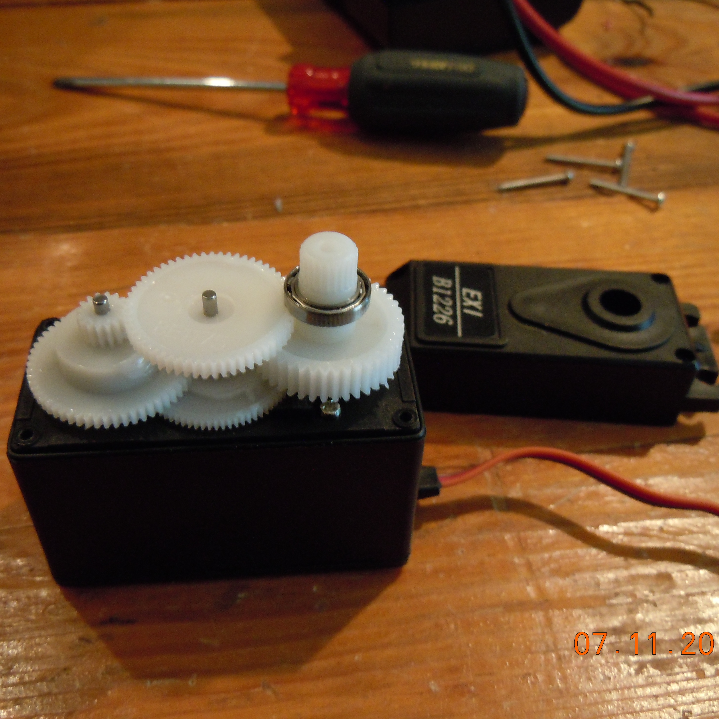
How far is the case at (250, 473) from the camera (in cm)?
14.2
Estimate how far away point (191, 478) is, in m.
0.127
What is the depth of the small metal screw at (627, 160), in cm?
23.2
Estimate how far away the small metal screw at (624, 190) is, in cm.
22.1
